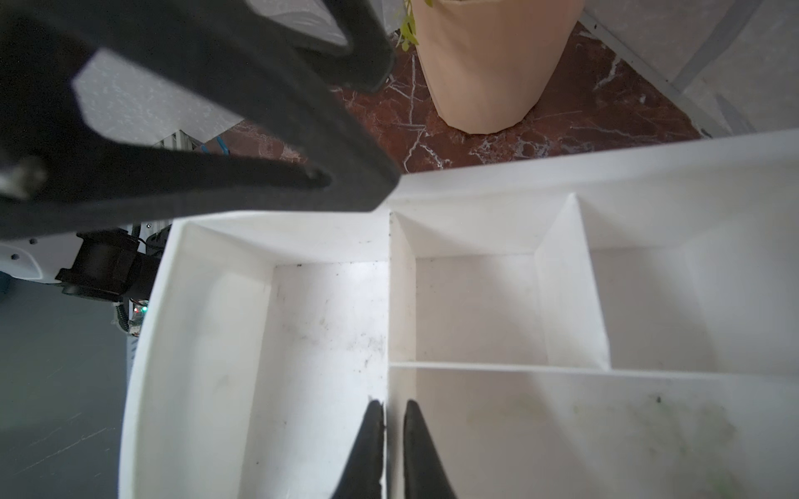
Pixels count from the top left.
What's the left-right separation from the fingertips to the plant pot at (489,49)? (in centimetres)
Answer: Right by 9.4 cm.
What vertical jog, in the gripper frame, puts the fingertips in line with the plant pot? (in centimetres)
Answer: Up by 13.0 cm.
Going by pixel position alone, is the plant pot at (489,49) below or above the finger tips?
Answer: Above.
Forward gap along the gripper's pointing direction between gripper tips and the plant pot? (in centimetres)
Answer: ~26.5 cm.
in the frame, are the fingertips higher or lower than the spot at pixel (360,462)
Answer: Higher.
